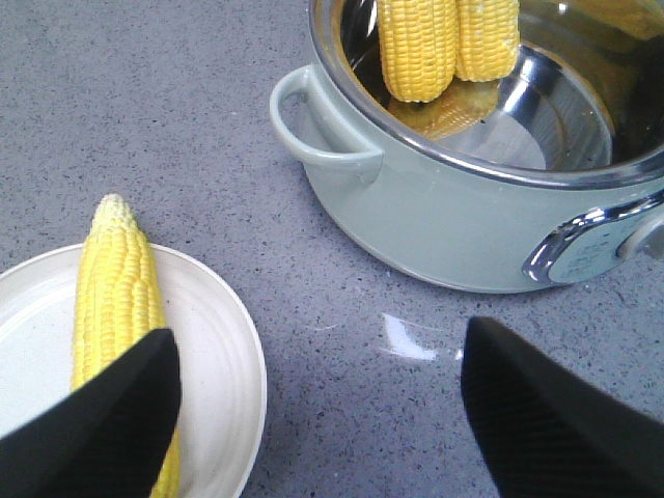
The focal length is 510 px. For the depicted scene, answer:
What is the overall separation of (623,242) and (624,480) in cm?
24.7

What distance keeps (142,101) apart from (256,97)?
0.094 m

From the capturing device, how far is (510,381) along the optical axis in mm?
95

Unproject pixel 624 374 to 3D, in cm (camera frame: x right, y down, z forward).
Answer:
(19.1, 9.2, 32.6)

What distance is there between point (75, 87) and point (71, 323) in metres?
0.217

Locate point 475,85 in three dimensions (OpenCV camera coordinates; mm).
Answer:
(112, -104, 375)

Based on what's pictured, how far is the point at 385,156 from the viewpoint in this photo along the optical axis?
0.256 meters

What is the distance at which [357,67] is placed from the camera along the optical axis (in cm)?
35.1

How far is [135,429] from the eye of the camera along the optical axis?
9.3cm

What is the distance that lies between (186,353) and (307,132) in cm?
15.2

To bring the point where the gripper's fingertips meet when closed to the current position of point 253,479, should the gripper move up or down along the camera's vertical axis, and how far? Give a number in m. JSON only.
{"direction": "down", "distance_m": 0.109}

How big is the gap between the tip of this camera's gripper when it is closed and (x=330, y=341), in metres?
0.213

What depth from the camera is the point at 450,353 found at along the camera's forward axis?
0.328 meters

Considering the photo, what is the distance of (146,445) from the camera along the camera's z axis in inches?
3.86

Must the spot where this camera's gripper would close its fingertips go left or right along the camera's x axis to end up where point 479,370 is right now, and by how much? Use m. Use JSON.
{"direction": "right", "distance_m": 0.033}

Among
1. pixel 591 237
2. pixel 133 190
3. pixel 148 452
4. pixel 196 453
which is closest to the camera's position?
pixel 148 452

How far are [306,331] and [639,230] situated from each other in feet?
0.643

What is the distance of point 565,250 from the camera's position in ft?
0.867

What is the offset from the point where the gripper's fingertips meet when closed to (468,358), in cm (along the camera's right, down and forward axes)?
(3.3, 0.0, -0.3)

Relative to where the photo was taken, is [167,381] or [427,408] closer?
[167,381]

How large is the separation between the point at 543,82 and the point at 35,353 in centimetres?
39.6

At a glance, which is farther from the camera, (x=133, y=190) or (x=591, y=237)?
(x=133, y=190)

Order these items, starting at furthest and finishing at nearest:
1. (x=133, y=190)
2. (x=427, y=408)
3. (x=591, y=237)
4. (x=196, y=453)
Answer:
1. (x=133, y=190)
2. (x=427, y=408)
3. (x=196, y=453)
4. (x=591, y=237)

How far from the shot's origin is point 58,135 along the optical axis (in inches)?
16.00

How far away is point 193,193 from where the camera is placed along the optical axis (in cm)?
38.3

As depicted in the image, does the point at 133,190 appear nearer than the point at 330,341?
No

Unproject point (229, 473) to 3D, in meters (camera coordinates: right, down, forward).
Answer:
(-0.048, 0.128, 0.271)
